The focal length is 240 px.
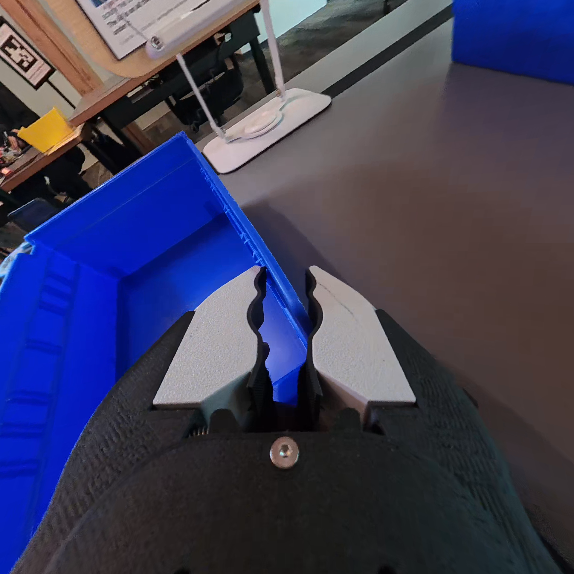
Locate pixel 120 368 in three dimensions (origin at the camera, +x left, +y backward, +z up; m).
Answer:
(0.170, -0.247, -0.084)

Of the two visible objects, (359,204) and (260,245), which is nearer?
(260,245)

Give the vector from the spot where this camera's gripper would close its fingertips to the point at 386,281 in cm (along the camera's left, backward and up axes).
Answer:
(-8.3, -5.5, -0.5)

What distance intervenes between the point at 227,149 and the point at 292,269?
330 mm

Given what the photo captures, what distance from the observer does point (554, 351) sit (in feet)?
0.45

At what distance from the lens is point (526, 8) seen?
0.23 metres

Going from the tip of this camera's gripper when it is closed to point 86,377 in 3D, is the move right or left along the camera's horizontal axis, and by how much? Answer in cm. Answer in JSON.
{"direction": "left", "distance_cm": 18.2}

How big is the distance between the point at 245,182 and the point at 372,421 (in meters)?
0.37

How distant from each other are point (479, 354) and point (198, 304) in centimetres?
24.0

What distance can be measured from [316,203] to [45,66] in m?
2.82

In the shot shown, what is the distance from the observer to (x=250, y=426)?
155mm

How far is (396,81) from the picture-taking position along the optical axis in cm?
36.3

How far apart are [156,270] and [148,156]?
133mm

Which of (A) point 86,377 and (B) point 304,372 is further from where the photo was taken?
(A) point 86,377

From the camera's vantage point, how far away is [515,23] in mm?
248

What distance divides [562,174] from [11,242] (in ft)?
9.53

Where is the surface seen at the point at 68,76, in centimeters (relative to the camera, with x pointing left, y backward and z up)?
(157.3, -173.0, 151.1)

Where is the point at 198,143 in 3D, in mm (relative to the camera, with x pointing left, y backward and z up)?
(192, -521, 309)

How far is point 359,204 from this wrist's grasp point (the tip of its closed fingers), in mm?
157

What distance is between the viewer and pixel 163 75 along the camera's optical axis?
1308 mm

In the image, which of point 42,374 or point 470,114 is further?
point 470,114

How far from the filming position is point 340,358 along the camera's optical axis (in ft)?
0.24

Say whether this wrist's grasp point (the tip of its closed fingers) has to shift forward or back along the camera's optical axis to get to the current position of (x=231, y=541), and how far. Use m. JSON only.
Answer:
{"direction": "back", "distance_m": 0.105}

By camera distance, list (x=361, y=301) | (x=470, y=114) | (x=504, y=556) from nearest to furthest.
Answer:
(x=504, y=556)
(x=361, y=301)
(x=470, y=114)

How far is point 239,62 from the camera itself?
144.71 inches

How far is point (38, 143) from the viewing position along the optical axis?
1.21 metres

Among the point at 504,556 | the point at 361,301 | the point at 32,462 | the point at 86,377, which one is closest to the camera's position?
the point at 504,556
